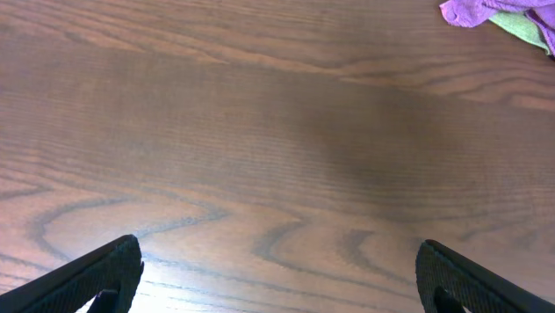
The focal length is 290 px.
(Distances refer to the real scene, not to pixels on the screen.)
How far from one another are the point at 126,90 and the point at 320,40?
24.8 centimetres

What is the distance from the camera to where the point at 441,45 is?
0.379 m

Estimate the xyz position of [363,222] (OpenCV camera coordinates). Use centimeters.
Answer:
(9.5, 7.2, 31.5)

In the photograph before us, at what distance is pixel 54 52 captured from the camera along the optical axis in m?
0.339

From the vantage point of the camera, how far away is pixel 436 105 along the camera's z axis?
1.170ft

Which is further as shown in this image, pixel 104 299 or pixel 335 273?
pixel 335 273

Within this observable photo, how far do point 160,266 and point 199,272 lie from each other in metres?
0.041

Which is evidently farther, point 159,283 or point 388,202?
point 388,202

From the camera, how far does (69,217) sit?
29.6 centimetres

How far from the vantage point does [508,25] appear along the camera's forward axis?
0.389 metres

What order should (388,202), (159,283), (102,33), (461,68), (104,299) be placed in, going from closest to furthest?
(104,299), (159,283), (388,202), (102,33), (461,68)

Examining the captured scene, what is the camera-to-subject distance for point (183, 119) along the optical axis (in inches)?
12.99

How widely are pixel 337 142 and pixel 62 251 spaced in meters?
0.315

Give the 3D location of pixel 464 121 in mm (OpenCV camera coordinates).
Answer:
(234, -43, 354)

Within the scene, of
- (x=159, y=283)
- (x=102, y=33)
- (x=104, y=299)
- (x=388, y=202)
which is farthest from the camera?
(x=102, y=33)

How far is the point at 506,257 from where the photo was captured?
1.038ft

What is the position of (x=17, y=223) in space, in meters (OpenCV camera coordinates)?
(-0.270, 0.070, 0.291)

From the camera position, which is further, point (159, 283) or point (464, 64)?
point (464, 64)

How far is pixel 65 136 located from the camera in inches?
12.43

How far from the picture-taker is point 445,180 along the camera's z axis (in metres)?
0.333

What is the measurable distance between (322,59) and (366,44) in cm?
6.4

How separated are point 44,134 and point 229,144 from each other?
8.16 inches

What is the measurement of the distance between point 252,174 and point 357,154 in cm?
12.5
